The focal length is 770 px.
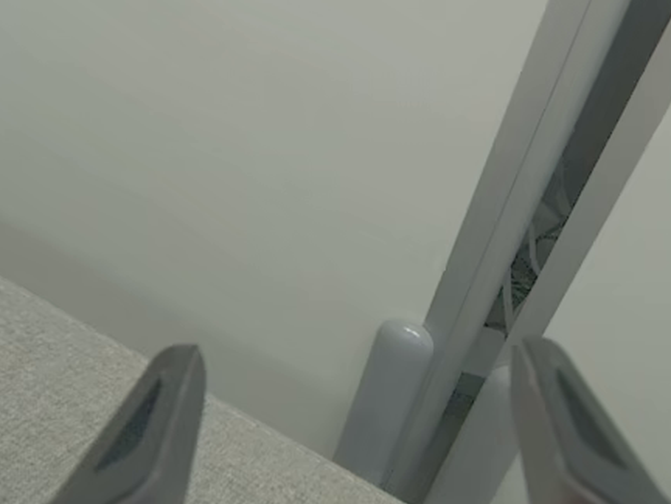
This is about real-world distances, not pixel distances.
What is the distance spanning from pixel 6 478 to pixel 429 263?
330mm

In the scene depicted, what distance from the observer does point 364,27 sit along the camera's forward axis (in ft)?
1.455

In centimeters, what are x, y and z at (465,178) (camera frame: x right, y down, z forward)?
(7.5, -4.3, 45.0)

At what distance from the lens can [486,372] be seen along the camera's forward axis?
1.608 ft

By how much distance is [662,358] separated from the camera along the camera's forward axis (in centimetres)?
43.9

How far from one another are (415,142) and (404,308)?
0.113 meters

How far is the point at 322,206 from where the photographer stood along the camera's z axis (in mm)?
505

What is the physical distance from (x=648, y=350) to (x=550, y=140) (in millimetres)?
137

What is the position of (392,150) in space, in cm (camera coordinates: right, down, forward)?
(3.4, -6.1, 46.5)

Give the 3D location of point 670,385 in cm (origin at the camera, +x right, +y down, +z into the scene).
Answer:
(19.6, 7.8, 44.3)

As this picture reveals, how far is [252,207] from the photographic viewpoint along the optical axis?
1.745 ft

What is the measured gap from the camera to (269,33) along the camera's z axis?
0.474 m

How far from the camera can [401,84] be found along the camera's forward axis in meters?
0.446

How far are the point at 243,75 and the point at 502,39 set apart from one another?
0.170 metres

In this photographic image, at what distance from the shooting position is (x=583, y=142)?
1.356ft

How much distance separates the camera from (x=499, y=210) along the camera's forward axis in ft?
1.474
